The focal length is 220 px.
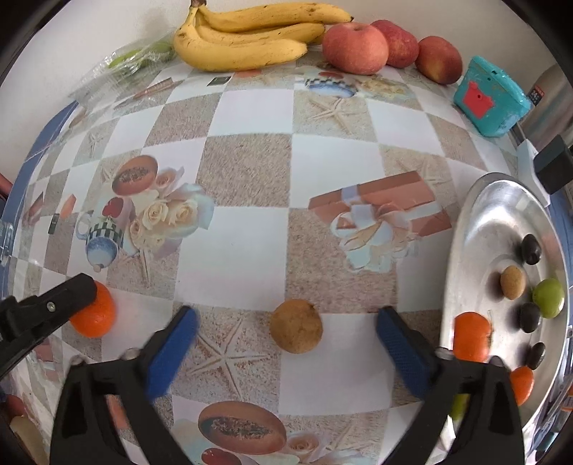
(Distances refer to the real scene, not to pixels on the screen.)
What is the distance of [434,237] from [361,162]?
2.83 inches

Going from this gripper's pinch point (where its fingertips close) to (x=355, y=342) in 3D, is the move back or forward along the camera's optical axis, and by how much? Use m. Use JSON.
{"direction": "back", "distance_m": 0.022}

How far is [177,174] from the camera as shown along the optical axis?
0.462 ft

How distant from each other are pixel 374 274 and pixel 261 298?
2.56 inches

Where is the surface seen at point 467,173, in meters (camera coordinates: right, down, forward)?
(0.161, -0.064, 0.137)

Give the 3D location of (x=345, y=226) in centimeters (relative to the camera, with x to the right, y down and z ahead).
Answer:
(3.5, -1.1, 12.6)

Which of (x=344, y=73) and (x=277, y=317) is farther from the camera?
(x=344, y=73)

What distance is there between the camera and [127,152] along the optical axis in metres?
0.15

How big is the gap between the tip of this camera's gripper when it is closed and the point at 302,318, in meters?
0.04

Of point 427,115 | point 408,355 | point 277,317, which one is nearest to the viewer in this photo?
point 408,355

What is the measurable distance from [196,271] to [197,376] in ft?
0.21

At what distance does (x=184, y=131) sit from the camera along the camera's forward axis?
15.2 centimetres

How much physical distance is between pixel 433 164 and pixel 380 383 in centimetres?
16.3

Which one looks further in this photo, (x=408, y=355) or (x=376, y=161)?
(x=376, y=161)

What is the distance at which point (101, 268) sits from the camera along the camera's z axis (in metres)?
0.12

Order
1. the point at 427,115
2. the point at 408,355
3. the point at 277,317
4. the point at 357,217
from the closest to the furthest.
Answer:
the point at 408,355 < the point at 277,317 < the point at 357,217 < the point at 427,115

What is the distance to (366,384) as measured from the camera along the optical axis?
0.10m

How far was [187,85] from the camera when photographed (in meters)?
0.18

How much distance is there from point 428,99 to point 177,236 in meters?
0.28

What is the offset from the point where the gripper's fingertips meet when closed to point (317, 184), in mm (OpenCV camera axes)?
(19, -76, 5)

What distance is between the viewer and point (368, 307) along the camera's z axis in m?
0.11

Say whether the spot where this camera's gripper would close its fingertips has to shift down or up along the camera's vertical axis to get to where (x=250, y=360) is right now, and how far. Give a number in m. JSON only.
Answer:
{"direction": "down", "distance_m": 0.025}

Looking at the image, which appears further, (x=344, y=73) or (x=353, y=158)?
(x=344, y=73)

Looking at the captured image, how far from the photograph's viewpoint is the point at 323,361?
0.345 ft

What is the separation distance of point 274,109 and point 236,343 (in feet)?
0.56

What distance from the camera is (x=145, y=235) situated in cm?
12.8

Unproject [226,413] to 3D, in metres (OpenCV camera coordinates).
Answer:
(-0.034, 0.096, 0.096)
